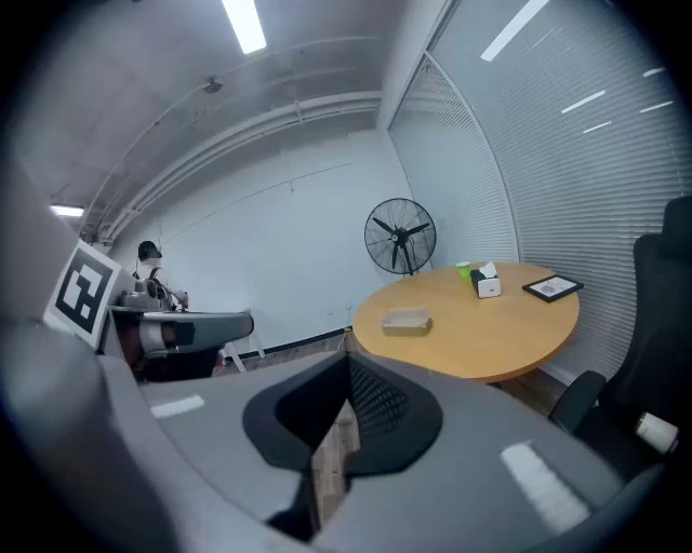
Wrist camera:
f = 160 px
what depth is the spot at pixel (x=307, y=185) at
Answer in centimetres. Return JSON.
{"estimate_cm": 189.9}
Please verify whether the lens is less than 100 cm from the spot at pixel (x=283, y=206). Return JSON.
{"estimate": false}
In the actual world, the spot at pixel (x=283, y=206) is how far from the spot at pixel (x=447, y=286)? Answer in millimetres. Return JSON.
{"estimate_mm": 1968}
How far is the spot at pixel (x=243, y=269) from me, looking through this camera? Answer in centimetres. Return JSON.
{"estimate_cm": 194.8}
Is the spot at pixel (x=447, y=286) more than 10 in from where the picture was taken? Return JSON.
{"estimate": true}
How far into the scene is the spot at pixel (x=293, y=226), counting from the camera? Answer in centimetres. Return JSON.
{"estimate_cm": 194.2}
